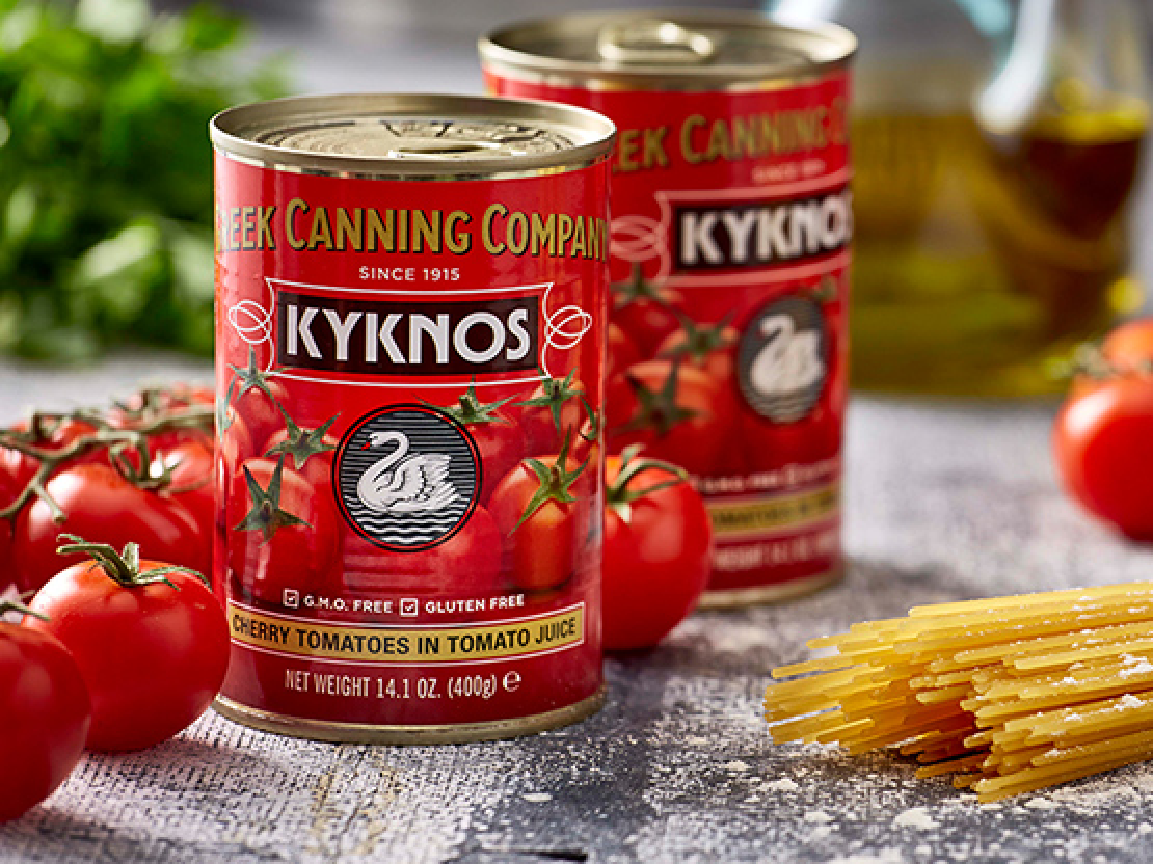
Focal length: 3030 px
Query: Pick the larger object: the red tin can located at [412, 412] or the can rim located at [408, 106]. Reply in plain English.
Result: I think the red tin can.
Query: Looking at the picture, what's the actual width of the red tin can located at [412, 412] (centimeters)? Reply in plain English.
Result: Around 6.9 centimeters, I'd say.
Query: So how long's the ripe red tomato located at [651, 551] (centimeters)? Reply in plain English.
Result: around 3.7 centimeters
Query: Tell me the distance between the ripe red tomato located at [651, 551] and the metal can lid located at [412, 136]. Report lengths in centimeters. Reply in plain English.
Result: About 9.6 centimeters.
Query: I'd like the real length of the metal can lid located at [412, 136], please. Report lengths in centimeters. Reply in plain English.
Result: I'd put the metal can lid located at [412, 136] at 7.5 centimeters.
